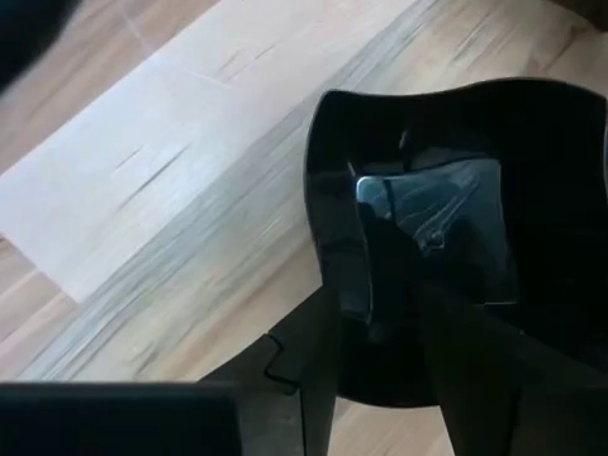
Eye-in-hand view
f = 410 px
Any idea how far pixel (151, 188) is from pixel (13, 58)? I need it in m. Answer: 0.056 m.
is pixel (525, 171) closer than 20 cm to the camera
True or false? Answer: True.
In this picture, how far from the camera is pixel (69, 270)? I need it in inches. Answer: 5.3 in.
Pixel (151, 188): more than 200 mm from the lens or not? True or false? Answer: False.
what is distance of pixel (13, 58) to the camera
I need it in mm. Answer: 136 mm.
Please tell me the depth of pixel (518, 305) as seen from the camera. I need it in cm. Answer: 12.2 cm.
